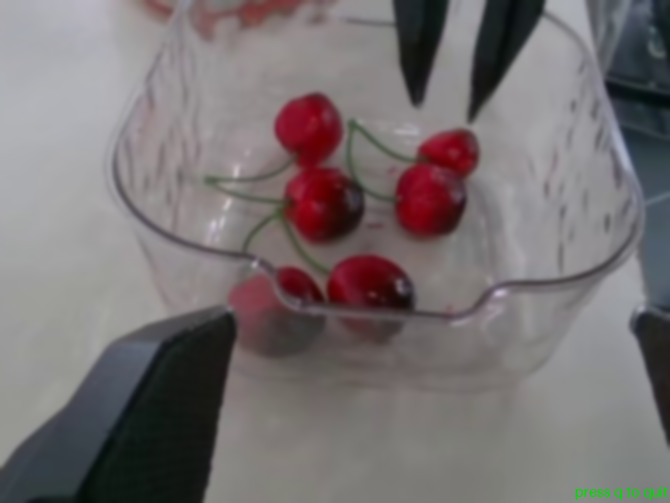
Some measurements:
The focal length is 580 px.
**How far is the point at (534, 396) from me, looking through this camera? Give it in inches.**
7.8

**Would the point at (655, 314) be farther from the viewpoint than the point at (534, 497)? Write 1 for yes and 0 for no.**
0

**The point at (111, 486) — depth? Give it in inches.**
2.4

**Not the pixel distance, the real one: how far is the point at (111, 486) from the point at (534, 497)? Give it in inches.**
5.9

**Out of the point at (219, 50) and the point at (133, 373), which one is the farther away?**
point at (219, 50)

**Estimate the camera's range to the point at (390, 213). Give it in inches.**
9.9

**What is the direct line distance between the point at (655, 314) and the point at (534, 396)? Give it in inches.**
4.6

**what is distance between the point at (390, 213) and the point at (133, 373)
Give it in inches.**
7.4

